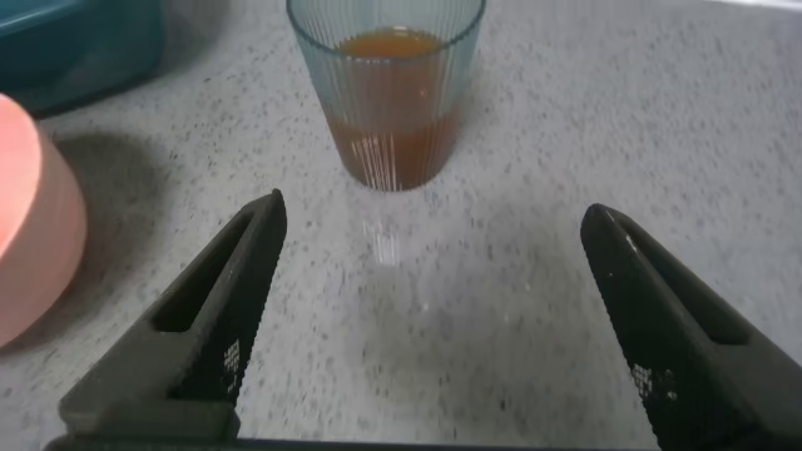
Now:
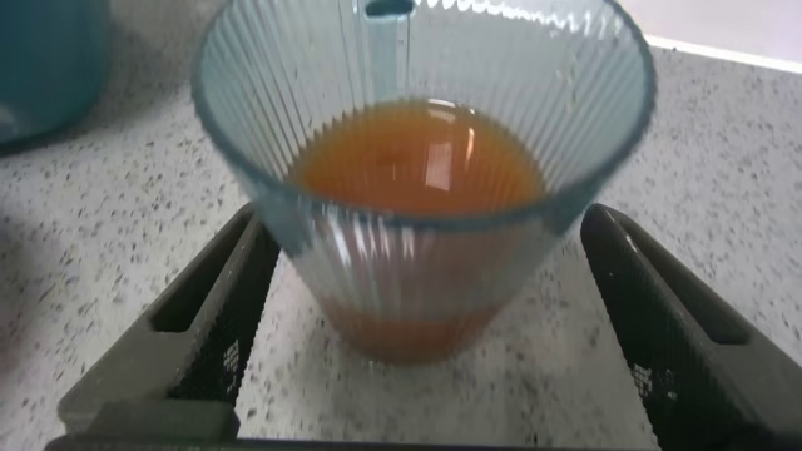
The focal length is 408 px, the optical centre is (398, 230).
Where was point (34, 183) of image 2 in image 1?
[135, 113]
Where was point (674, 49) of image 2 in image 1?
out of view
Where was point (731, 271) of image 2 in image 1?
[595, 126]
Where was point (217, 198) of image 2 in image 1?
[262, 111]
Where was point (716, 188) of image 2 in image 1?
[593, 77]
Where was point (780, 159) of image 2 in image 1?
[638, 55]
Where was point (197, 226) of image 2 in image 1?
[253, 128]
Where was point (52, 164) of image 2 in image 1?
[142, 99]
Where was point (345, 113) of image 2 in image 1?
[348, 37]
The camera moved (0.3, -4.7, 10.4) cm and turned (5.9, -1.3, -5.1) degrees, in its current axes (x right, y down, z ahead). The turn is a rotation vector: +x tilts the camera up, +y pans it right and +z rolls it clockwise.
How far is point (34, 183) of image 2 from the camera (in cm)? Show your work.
In image 1: (135, 113)
Lens distortion: small
With the camera's turn undone = (135, 113) rotated by (-5.9, 1.3, 5.1) degrees = (164, 137)
Shift in x = 164 - 34 = 130 px
Pixels from centre = 164 - 398 = -234 px
Depth = (focal length × move right - pixels from centre × move ahead) / shift = (408 × 0.3 - (-234) × 10.4) / 130 = (122.4 - (-2433.6)) / 130 = 2556 / 130 = 19.7 cm
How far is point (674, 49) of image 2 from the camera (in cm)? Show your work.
In image 1: out of view, so can't triangulate
Depth ≈ 25.1 cm
